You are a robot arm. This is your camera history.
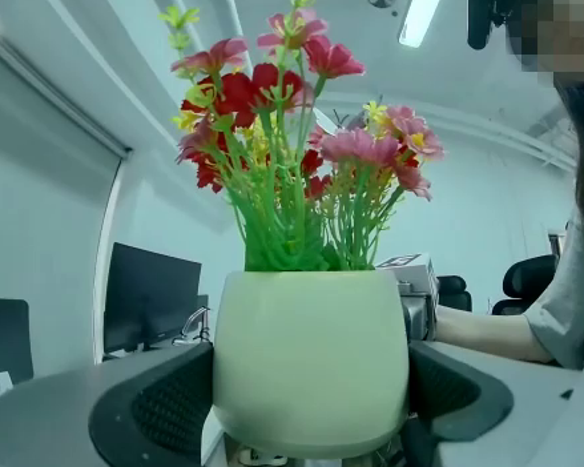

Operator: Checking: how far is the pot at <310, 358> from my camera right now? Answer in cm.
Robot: Around 5.5 centimetres.
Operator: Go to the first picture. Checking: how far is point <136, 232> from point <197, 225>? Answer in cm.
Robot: Around 56.7 centimetres.
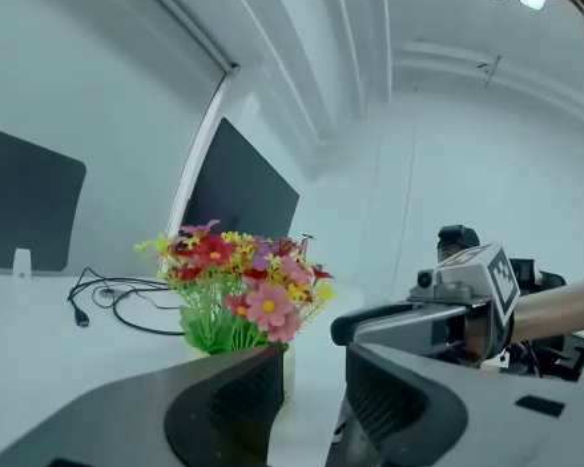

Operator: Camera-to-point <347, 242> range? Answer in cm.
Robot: Around 146.7 centimetres.
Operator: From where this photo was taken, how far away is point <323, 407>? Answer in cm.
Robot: Around 18.4 centimetres.
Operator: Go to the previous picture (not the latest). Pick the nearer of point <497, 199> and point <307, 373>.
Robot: Point <307, 373>.
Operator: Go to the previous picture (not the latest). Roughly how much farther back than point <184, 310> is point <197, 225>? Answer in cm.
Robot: Around 55.5 centimetres.
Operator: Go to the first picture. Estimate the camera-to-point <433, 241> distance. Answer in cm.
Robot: Around 154.0 centimetres.
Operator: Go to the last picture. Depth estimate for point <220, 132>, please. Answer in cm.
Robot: Around 48.4 centimetres.
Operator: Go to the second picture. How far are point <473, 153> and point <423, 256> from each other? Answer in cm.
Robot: Around 94.7 centimetres.
